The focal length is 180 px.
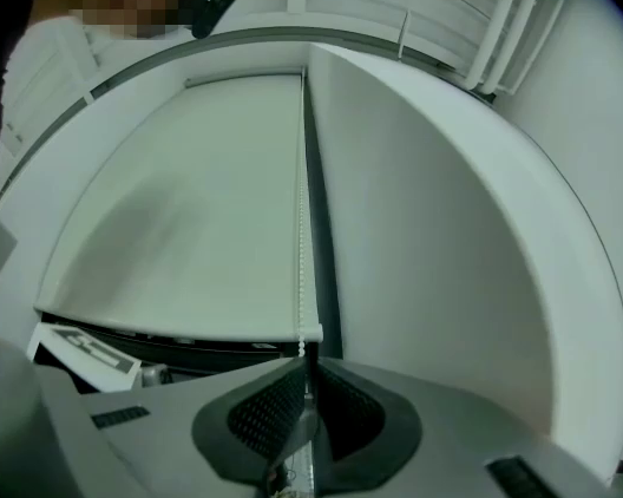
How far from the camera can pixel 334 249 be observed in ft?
1.02

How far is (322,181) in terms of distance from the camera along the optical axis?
387 mm

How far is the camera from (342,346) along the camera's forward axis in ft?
0.79

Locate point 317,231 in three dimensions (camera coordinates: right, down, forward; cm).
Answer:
(1.2, -3.1, 32.4)

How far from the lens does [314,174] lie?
39.6 centimetres

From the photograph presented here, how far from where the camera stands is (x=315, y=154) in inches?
17.05

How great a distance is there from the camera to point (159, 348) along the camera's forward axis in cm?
22.8

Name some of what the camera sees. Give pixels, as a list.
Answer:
- blind (185, 198)
- bead chain (301, 235)

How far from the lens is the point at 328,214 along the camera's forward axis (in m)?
0.34

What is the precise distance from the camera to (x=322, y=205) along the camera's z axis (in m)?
0.35

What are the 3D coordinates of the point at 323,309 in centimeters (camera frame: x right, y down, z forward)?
(1.9, 9.2, 26.0)
